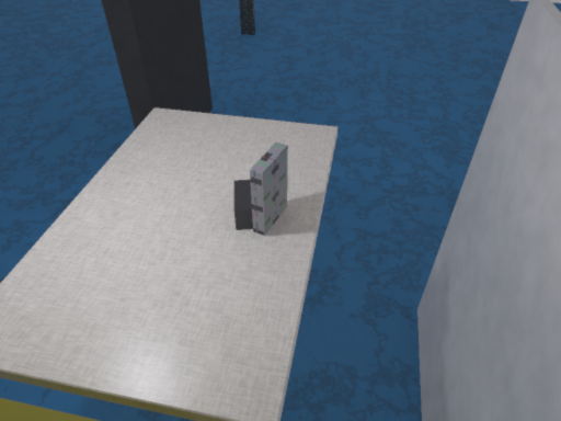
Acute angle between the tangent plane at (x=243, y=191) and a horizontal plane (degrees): 0
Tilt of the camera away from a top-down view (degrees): 48
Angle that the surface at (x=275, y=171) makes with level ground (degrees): 90
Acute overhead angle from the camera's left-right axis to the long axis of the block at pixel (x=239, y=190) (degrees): 85
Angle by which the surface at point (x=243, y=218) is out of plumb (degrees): 0
